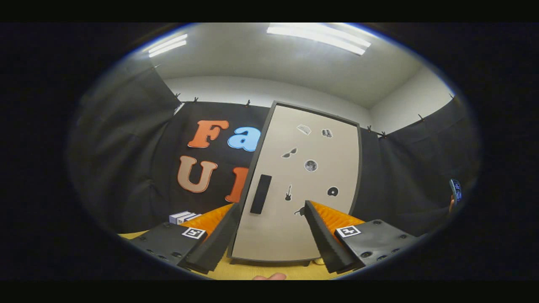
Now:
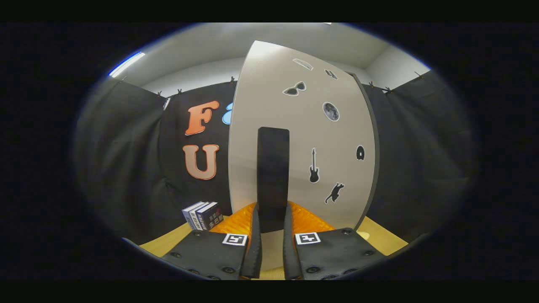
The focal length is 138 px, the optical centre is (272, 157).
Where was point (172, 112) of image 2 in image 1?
[181, 119]
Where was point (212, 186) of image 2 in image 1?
[199, 200]
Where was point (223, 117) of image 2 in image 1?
[229, 139]
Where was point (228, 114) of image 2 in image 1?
[234, 138]
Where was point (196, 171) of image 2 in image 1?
[186, 182]
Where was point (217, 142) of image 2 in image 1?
[217, 162]
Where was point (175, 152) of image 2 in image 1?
[170, 159]
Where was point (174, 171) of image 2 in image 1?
[165, 175]
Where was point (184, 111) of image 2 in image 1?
[193, 121]
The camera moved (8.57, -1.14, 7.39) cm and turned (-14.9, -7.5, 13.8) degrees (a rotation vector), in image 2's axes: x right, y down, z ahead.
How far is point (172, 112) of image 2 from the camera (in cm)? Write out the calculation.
In image 1: (181, 119)
Lens distortion: too large to triangulate
Estimated depth ≈ 86.1 cm
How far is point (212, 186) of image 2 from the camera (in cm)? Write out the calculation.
In image 1: (199, 200)
Lens distortion: too large to triangulate
Estimated depth ≈ 82.4 cm
